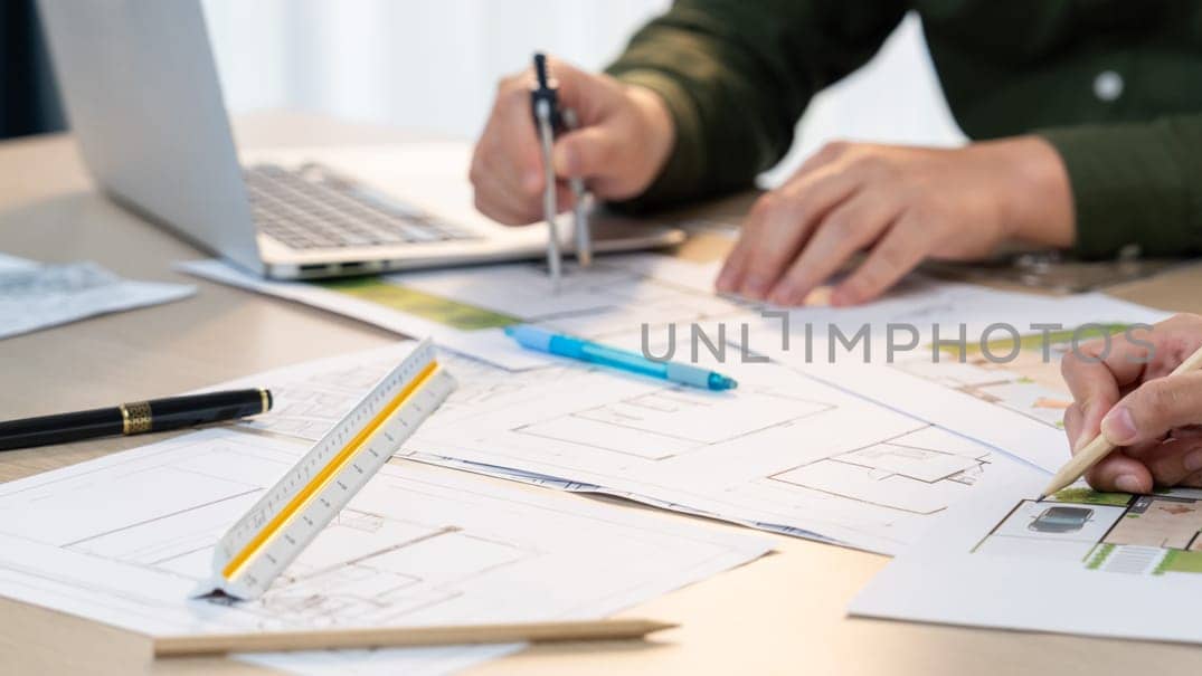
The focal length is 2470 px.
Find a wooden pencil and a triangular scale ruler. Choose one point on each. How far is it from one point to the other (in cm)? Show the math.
Wooden pencil: pixel (403, 637), depth ≈ 76.5 cm
Triangular scale ruler: pixel (328, 478), depth ≈ 88.2 cm
Difference across the image ≈ 6.6 cm
Depth difference = 88.2 - 76.5 = 11.7 cm
Distance = √(difference across the image² + depth difference²) = √(6.6² + 11.7²) = 13.4 cm
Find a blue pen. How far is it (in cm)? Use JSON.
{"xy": [616, 358], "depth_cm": 105.4}
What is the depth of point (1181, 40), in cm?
142.3
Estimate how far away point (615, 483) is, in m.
0.90
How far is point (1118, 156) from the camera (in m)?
1.26
